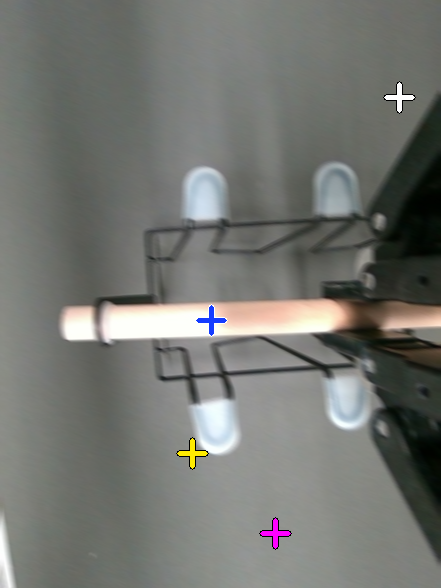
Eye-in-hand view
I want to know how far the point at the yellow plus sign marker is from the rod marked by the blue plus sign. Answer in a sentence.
distance from the point at the yellow plus sign marker to the rod marked by the blue plus sign is roughly 263 mm
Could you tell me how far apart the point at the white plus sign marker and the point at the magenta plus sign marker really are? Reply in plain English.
Straight-line distance, the point at the white plus sign marker to the point at the magenta plus sign marker: 450 mm.
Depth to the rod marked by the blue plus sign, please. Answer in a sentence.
By my estimate, the rod marked by the blue plus sign is 136 mm from the camera.
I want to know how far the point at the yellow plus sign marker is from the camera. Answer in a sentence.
The point at the yellow plus sign marker sits 350 mm from the camera.
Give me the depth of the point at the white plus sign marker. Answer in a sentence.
From where the picture was taken, the point at the white plus sign marker is about 342 mm away.
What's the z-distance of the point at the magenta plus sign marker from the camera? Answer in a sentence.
From where the picture was taken, the point at the magenta plus sign marker is about 358 mm away.
